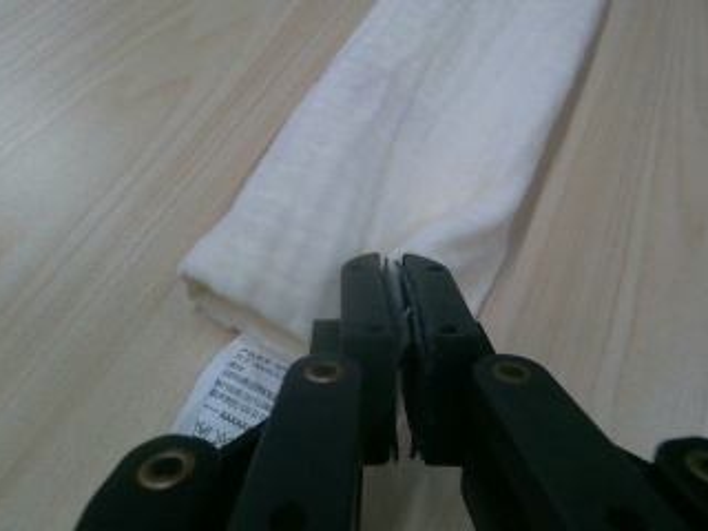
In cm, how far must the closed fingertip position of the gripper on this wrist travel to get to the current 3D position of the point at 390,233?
2.1

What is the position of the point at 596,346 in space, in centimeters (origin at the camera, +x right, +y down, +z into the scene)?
(6.1, 2.0, 12.1)

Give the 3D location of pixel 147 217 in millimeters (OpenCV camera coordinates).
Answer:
(-60, -14, 139)

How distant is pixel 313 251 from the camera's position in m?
0.113

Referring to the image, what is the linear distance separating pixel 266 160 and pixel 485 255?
6.8 centimetres

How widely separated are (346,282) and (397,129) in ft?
0.254

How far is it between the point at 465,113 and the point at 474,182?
0.118 ft

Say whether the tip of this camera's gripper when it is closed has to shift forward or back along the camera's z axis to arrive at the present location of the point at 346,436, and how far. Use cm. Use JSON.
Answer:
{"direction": "back", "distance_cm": 5.4}

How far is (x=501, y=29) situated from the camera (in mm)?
184

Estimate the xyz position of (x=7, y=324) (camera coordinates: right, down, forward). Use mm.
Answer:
(-89, 15, 121)

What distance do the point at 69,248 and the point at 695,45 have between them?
228 millimetres

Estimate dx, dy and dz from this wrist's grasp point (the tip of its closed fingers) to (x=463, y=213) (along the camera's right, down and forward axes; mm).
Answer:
(22, -21, 15)

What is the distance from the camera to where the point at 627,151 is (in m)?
0.154

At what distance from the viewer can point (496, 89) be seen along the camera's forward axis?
0.553 ft

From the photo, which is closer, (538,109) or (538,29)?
(538,109)

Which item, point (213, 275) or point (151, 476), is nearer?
point (151, 476)

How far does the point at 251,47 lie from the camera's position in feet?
0.584

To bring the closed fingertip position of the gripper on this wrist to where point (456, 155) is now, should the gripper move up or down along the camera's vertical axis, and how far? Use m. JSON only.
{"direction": "up", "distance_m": 0.041}

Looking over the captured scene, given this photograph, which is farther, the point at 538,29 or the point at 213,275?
the point at 538,29

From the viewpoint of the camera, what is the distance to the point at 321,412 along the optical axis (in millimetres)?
64

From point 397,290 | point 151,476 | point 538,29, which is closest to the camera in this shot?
point 151,476

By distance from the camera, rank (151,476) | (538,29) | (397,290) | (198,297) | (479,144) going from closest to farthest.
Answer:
(151,476) → (397,290) → (198,297) → (479,144) → (538,29)

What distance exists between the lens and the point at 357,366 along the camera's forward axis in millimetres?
73

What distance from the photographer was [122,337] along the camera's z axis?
12.0 centimetres

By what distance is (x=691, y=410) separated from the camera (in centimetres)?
11.4

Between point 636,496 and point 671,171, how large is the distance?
13.3 cm

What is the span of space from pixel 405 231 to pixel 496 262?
0.024 meters
